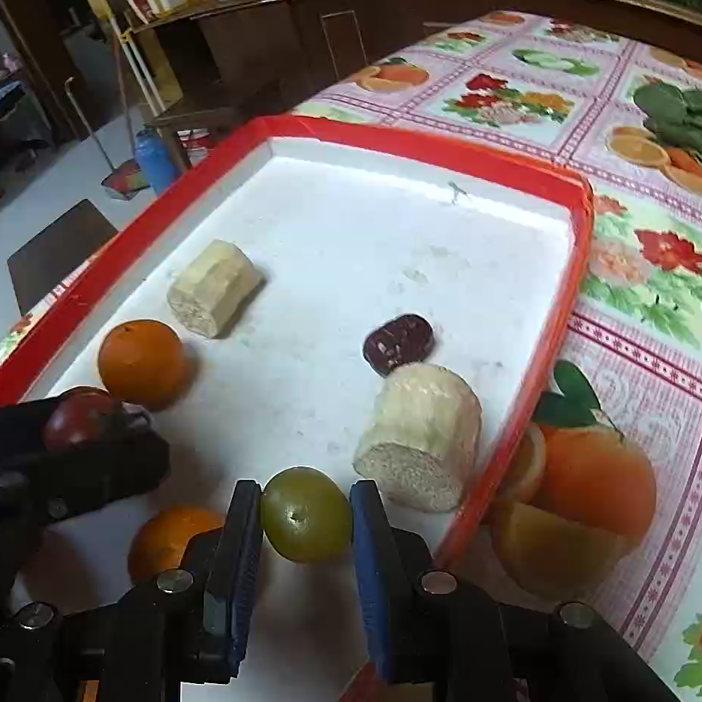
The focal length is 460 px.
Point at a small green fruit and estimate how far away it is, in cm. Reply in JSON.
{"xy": [308, 513], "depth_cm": 10.8}
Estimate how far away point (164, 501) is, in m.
0.160
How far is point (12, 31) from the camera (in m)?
2.148
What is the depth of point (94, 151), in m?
2.605
